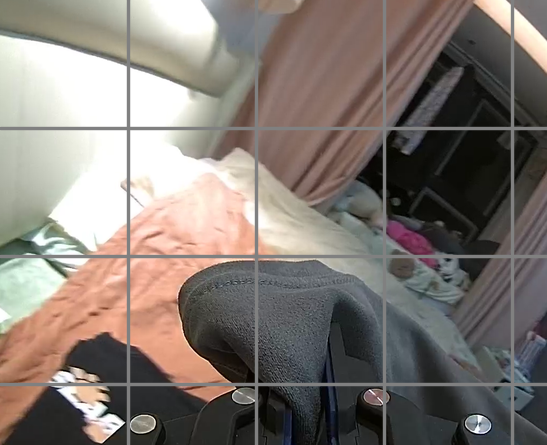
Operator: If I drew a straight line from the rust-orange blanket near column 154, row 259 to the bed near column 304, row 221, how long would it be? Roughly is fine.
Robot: 0.8 meters
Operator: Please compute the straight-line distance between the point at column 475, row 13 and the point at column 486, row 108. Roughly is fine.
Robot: 1.0 meters
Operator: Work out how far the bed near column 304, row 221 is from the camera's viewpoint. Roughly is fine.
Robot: 1.4 meters
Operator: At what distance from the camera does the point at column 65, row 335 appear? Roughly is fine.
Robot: 0.5 meters
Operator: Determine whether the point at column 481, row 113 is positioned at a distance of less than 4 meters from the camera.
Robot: yes
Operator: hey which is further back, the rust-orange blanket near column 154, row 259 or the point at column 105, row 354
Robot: the rust-orange blanket near column 154, row 259
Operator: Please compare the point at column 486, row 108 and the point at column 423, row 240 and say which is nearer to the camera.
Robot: the point at column 423, row 240
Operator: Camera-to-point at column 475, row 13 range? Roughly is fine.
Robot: 1.6 meters
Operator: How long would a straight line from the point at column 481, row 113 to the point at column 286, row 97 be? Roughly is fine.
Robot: 2.0 meters
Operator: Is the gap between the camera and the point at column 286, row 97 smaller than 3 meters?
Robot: yes
